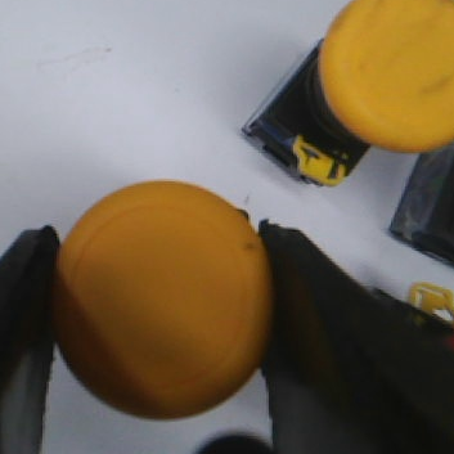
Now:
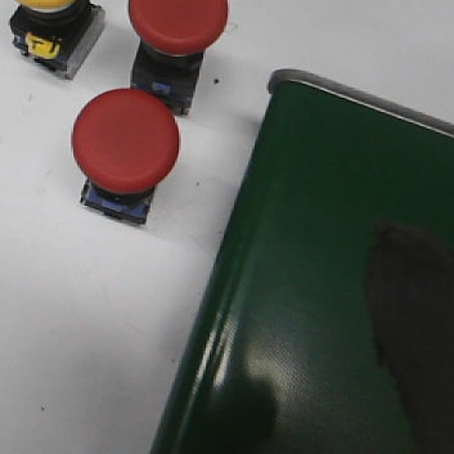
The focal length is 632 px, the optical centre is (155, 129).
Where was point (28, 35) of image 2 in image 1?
[298, 140]
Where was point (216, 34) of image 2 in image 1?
out of view
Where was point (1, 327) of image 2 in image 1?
out of view
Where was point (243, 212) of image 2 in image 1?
out of view
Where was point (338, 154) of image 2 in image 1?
out of view
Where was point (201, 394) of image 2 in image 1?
out of view
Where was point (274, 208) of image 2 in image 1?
out of view
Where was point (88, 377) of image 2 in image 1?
out of view
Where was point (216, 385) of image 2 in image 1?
out of view
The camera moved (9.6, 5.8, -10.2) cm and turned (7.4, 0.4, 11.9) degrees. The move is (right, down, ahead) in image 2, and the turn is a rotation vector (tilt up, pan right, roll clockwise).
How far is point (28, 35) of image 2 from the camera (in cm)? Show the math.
In image 1: (298, 140)
Lens distortion: small
Corrected for the turn = (298, 140) rotated by (-7.4, -0.4, -11.9) degrees = (302, 192)
Shift in x = 302 − 28 = 274 px
Pixels from centre = 302 − 155 = 147 px
Depth = (focal length × move right − pixels from centre × move ahead) ÷ shift = (632 × 9.6 − 147 × (-10.2)) ÷ 274 = (6067.2 − (-1499.4)) ÷ 274 = 7566.6 ÷ 274 = 27.6 cm
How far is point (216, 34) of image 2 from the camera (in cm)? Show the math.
In image 1: out of view, so can't triangulate
Depth by eye ≈ 23.9 cm
